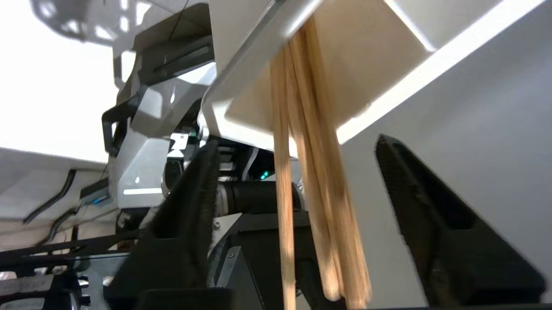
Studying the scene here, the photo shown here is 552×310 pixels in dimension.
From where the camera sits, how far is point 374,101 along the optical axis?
5.05 inches

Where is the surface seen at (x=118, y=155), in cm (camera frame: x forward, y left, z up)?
(65.1, 36.6, 1.0)

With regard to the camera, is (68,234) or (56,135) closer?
(56,135)

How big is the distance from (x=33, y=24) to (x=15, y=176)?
2.032 feet

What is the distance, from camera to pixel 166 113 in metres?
0.555

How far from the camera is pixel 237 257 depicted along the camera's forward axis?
1.383 ft

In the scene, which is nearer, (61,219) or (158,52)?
(158,52)

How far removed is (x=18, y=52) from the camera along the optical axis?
63.1 centimetres

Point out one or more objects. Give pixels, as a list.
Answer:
- chopsticks [311, 181]
- white utensil cup [353, 55]

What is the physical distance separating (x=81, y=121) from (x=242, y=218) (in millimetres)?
675

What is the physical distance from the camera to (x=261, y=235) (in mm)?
440

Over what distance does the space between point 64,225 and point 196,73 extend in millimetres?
1221

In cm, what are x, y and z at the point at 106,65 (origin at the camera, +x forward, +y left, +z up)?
(69.9, 42.5, 23.7)

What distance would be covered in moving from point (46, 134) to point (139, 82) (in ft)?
1.753

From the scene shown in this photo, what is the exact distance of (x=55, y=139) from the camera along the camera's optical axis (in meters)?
0.857

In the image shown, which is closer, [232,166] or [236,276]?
[236,276]

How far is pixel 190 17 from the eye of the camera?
64.0 centimetres

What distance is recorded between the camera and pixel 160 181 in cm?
74.0
